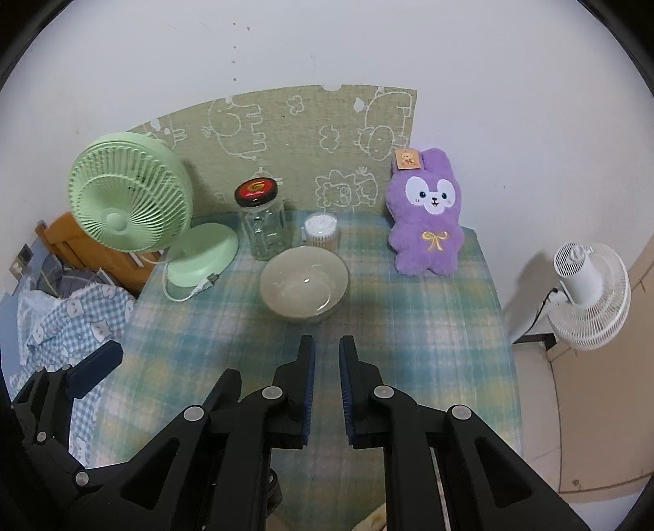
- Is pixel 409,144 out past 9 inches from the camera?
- Yes.
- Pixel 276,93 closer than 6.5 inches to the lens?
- No.
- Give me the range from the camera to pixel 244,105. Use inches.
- 13.7 inches.
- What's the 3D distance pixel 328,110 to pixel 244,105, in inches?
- 5.8 inches.
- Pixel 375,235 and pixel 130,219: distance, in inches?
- 16.9 inches.
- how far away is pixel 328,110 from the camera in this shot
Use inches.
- 13.9 inches.
